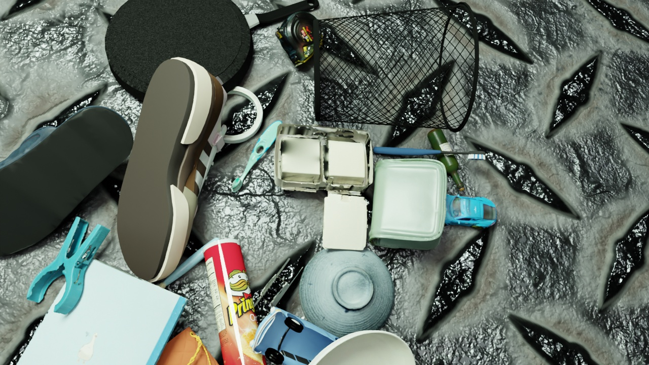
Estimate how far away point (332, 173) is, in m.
0.651
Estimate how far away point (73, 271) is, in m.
0.589
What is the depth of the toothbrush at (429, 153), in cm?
71.1
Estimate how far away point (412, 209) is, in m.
0.638
